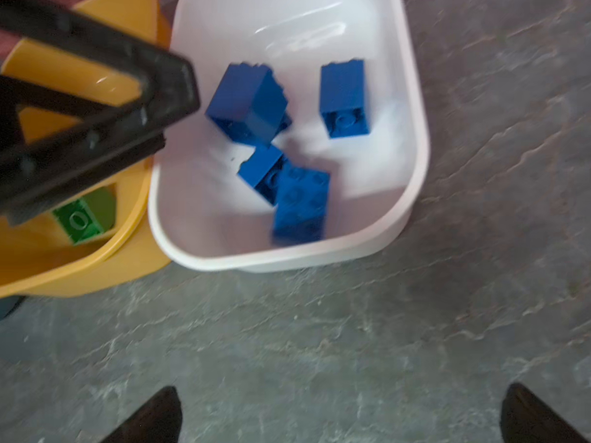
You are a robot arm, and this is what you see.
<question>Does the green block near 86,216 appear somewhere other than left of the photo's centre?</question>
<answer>no</answer>
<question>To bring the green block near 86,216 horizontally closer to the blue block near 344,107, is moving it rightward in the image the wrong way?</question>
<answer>no</answer>
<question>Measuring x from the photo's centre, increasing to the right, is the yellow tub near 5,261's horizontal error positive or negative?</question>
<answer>negative</answer>
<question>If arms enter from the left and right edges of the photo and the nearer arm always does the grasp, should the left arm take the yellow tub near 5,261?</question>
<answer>yes</answer>
